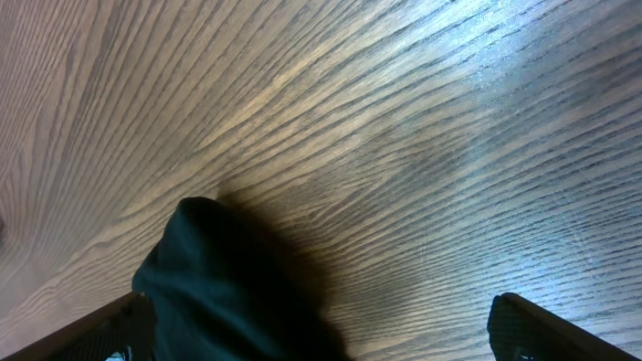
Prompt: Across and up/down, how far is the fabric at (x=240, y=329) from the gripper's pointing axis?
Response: To center the fabric at (x=240, y=329) on the tool axis, the gripper moves 4.4 centimetres to the left and 8.1 centimetres down.

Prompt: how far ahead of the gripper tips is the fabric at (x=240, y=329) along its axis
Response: Around 6.8 centimetres forward.

